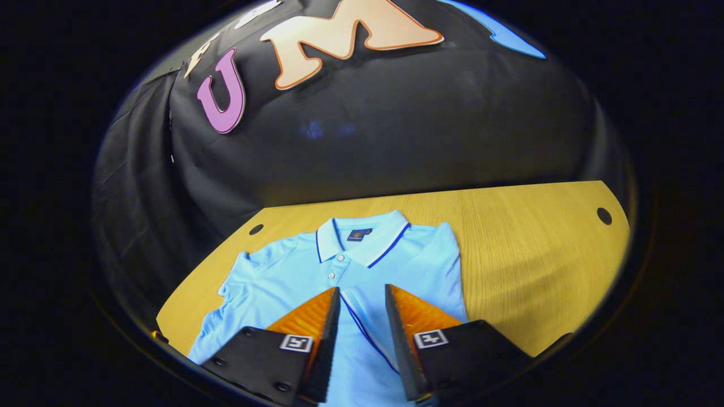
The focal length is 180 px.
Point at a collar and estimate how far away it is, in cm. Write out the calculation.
Pixel: (391, 224)
Edges: (316, 247), (401, 236)
Size in pixels = √((401 - 316)² + (247 - 236)²) = 86 px
True size ≈ 14.6 cm
Distance from the camera = focal length · true size / size in pixels = 180 · 14.6 / 86 = 30.6 cm
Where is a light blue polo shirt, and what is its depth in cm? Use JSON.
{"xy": [403, 255], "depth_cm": 24.5}
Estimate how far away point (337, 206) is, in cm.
44.3
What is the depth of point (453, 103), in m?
0.237
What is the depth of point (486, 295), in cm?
14.5
